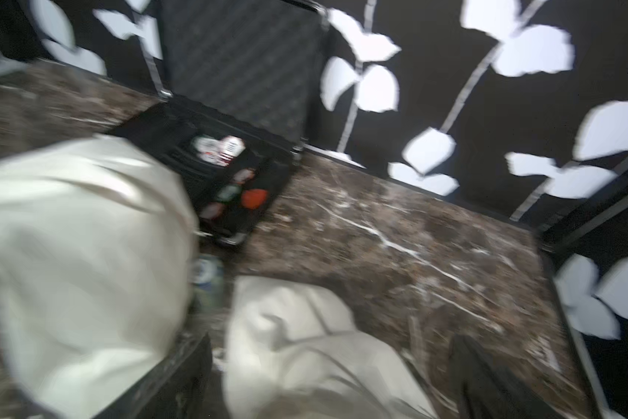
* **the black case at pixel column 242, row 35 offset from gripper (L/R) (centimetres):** left: 14
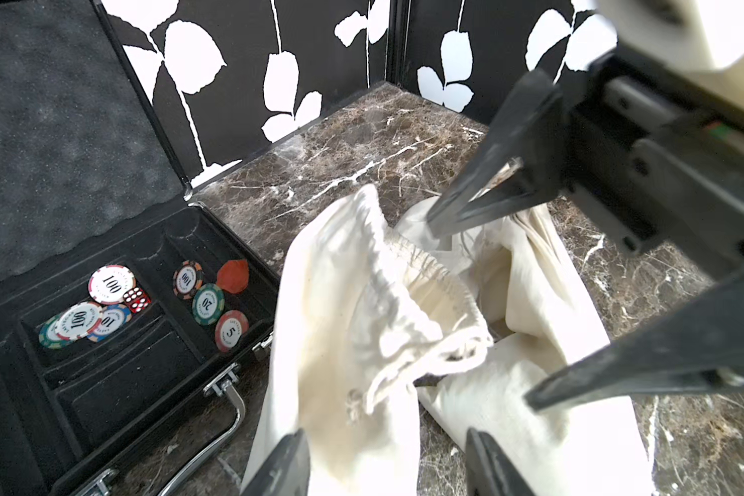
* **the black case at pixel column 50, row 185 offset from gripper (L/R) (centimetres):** left: 32
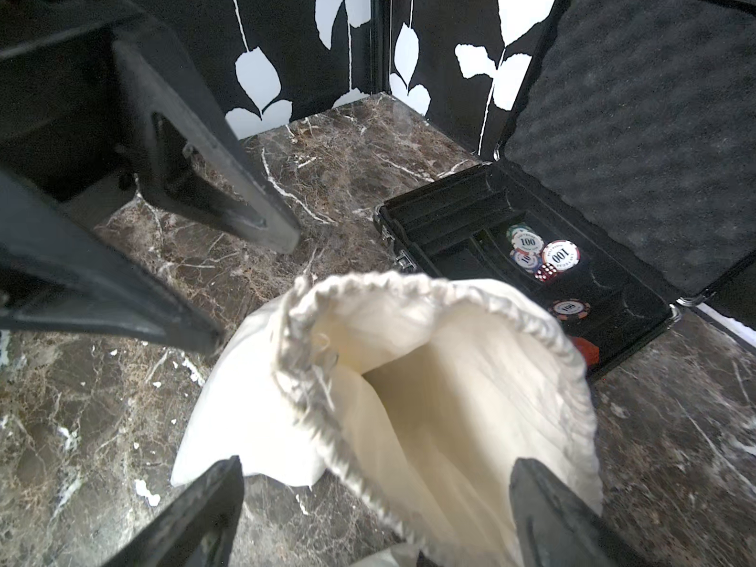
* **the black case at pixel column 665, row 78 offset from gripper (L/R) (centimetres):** right: 27
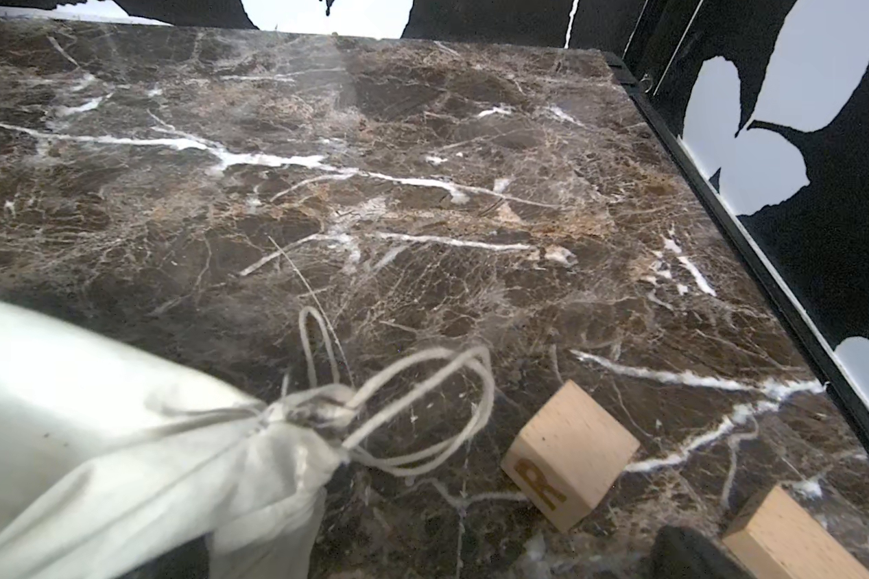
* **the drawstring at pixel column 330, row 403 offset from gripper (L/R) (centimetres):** left: 4
